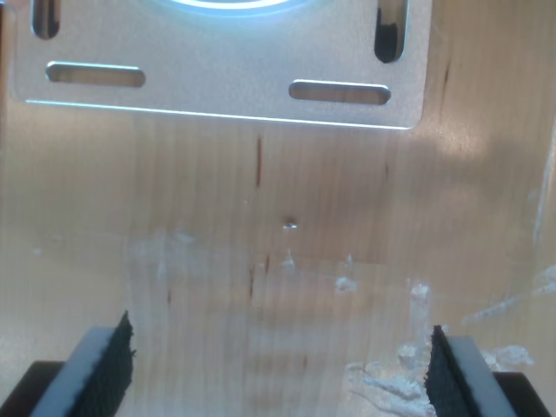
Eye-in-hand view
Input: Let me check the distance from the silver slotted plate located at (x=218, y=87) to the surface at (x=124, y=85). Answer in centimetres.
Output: 3.0cm.
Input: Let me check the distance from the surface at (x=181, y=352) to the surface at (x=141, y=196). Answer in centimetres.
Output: 5.5cm.
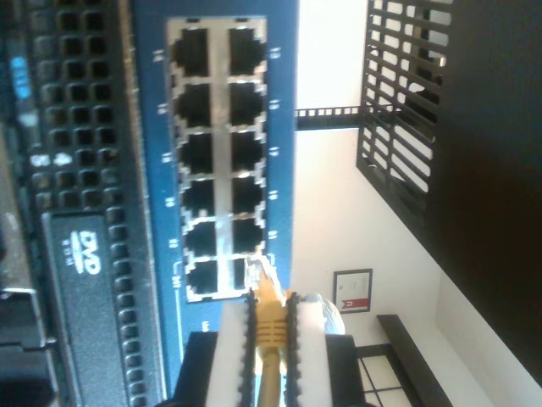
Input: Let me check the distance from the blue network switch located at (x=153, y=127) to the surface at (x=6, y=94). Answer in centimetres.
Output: 3.6cm.
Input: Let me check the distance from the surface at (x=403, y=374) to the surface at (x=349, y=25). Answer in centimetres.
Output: 328.5cm.
